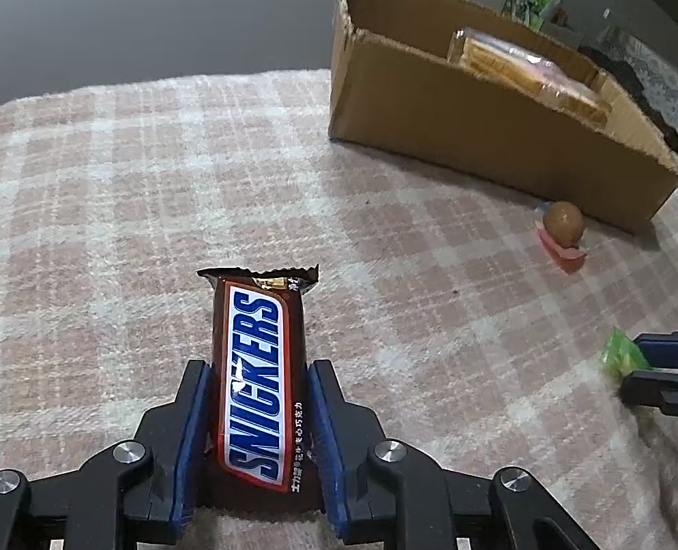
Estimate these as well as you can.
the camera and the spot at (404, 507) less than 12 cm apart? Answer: Yes.
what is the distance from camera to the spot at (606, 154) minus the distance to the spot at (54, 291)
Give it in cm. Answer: 8 cm.
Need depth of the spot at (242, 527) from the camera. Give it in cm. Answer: 10 cm.
